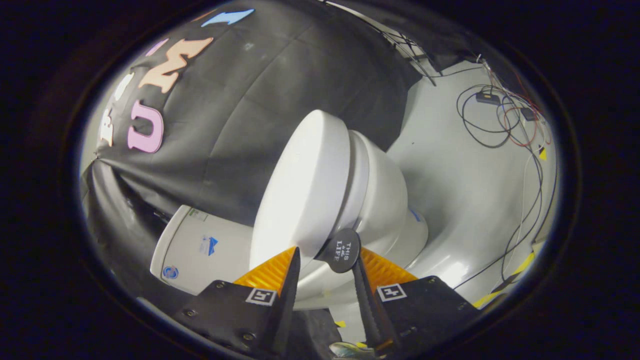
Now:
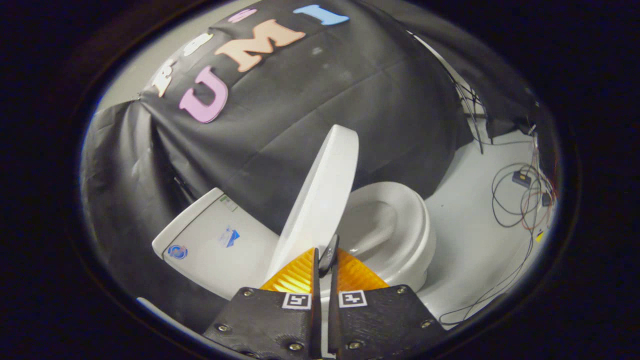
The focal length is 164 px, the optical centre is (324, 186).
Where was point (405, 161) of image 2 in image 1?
[355, 113]
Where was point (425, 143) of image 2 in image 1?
[368, 90]
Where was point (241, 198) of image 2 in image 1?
[217, 207]
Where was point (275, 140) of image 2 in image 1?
[218, 139]
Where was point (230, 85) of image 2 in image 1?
[161, 108]
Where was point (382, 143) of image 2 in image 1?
[322, 103]
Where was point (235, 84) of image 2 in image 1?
[165, 105]
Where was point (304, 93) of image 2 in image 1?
[226, 86]
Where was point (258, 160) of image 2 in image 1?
[213, 164]
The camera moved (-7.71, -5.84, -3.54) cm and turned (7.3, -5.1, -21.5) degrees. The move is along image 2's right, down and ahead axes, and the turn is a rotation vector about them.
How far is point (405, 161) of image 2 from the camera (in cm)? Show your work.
Same point in image 1: (355, 113)
Lens distortion: too large to triangulate
Depth ≈ 65.4 cm
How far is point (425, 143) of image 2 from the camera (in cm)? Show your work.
Same point in image 1: (368, 90)
Lens distortion: too large to triangulate
Depth ≈ 60.2 cm
